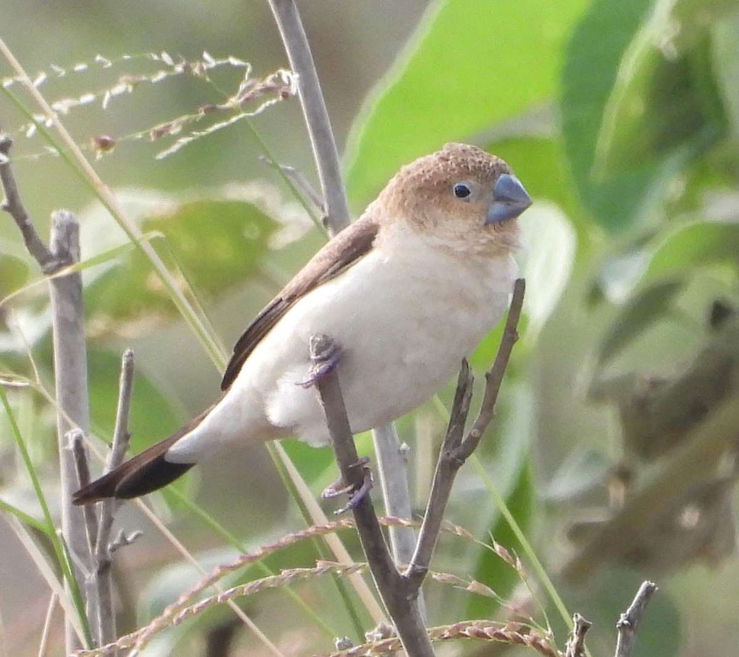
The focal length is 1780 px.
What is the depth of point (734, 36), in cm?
43.5
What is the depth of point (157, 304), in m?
0.481
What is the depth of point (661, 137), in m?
0.469
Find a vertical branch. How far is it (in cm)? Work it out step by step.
Pixel: (69, 381)
Edge pixels: (63, 210), (75, 647)
Apparent size = √((75 - 63)² + (647 - 210)²) = 437 px
Actual size ≈ 9.0 cm
Distance from the camera = focal length · actual size / apparent size = 1780 · 9.0 / 437 = 36.7 cm
